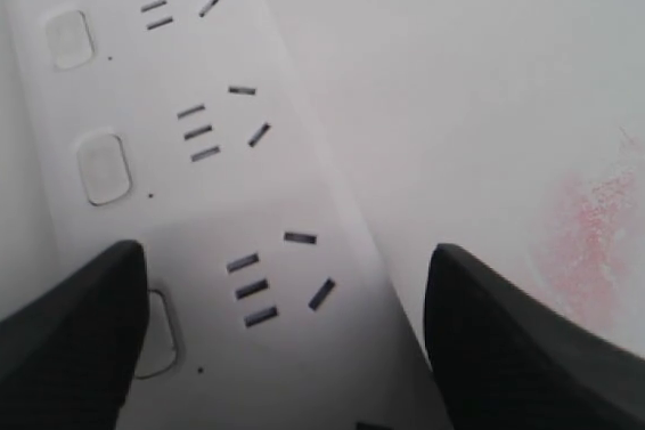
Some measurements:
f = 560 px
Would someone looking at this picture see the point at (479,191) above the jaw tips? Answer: Yes
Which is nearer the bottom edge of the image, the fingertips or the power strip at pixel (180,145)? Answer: The fingertips
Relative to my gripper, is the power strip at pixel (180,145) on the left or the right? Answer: Left
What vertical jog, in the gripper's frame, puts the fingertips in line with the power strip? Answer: Up by 2.8 centimeters
